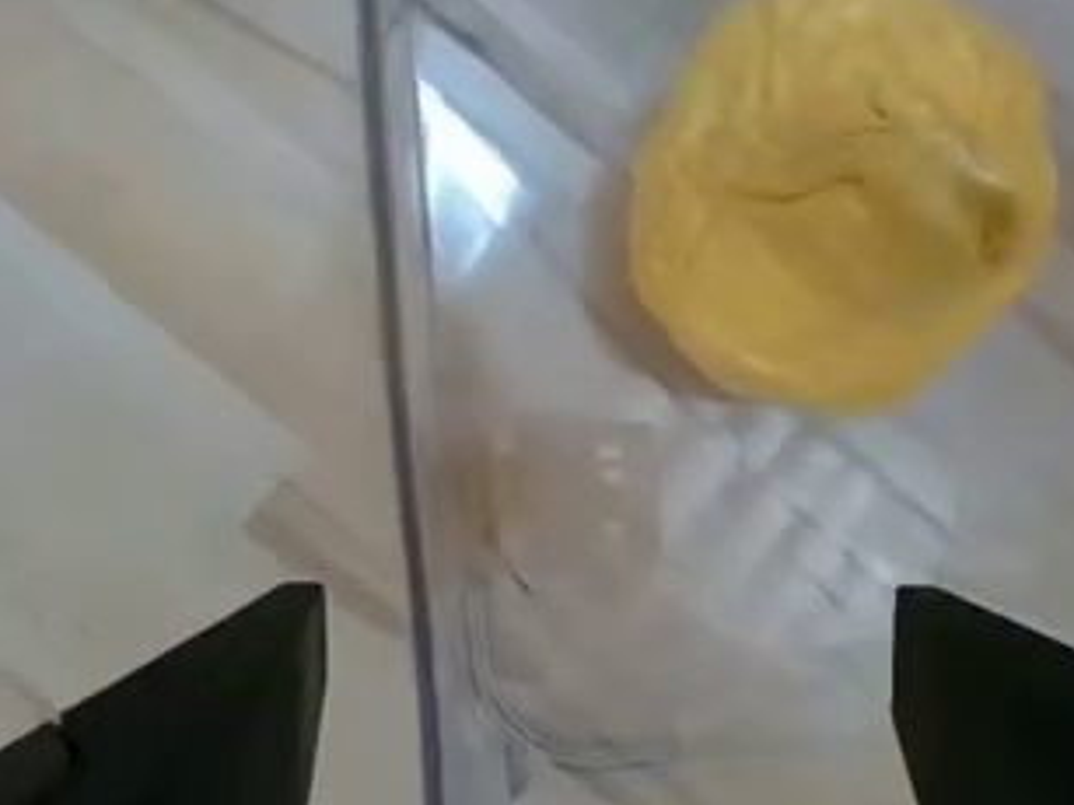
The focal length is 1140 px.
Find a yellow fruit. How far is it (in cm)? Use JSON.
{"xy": [844, 187], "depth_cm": 16.6}
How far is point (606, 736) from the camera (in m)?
0.232
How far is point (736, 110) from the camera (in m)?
0.174
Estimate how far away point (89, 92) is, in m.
0.214
